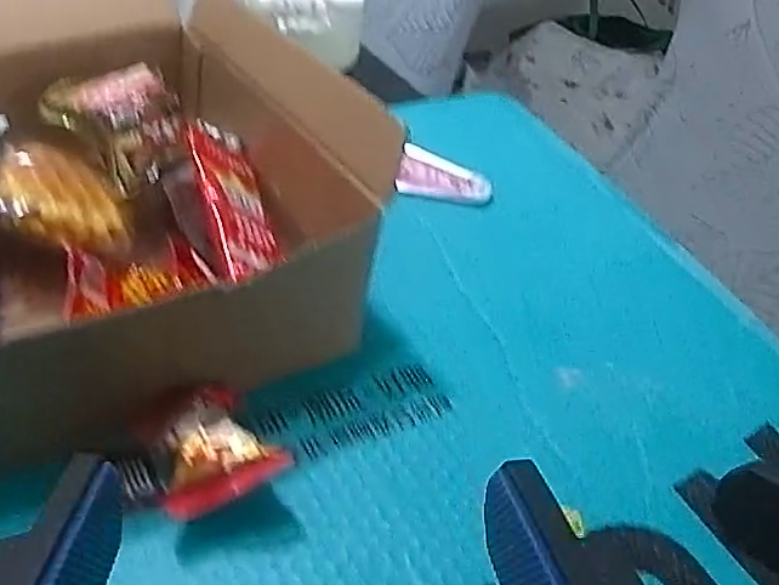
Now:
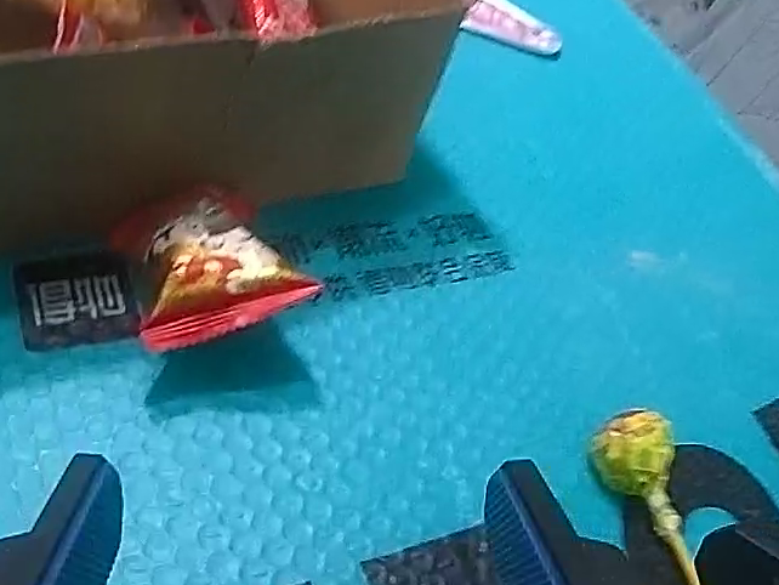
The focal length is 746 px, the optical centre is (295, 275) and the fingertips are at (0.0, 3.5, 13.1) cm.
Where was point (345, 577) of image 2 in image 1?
out of view
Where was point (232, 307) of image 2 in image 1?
[229, 480]
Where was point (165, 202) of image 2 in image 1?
[170, 403]
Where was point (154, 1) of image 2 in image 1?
[140, 224]
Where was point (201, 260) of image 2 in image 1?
[201, 448]
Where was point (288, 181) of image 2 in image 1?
[263, 370]
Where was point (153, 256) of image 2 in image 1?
[166, 447]
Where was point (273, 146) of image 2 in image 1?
[247, 348]
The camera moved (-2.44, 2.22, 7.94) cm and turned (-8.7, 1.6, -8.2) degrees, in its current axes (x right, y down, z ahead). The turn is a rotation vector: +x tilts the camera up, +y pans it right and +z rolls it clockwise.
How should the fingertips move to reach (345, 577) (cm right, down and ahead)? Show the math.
Match in image 1: out of view, so can't triangulate
Depth by eye ≈ 19.1 cm
Right of the camera ≈ 1.4 cm
Down from the camera ≈ 8.2 cm
Offset = (right, down, depth) - fingertips = (1.4, 8.2, 19.1) - (0.0, 3.5, 13.1) = (1.4, 4.7, 6.0) cm
If I closed now, would that point be between the fingertips? no
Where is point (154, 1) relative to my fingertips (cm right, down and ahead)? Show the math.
Match in image 1: (140, 224)
Lens distortion: too large to triangulate
Depth by eye ≈ 30.4 cm
Right of the camera ≈ -6.1 cm
Down from the camera ≈ -11.8 cm
Offset = (right, down, depth) - fingertips = (-6.1, -11.8, 30.4) - (0.0, 3.5, 13.1) = (-6.1, -15.3, 17.3) cm
If I closed now, would that point be between the fingertips? no
